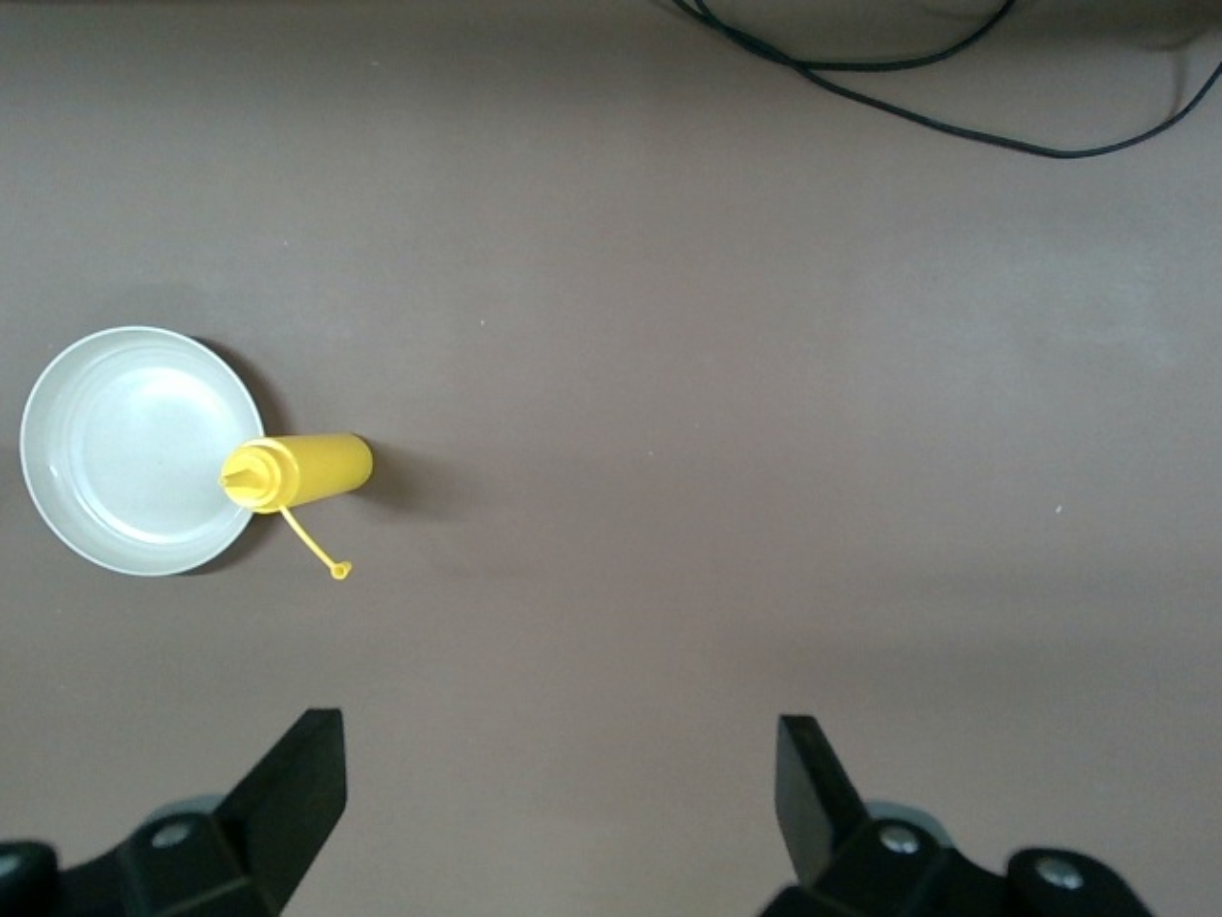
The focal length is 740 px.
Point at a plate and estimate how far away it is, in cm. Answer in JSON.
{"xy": [134, 419], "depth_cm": 59.5}
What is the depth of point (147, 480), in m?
0.599
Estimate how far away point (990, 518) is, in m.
0.586
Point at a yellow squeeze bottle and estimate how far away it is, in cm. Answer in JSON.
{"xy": [273, 472], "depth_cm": 45.0}
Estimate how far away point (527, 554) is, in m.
0.601
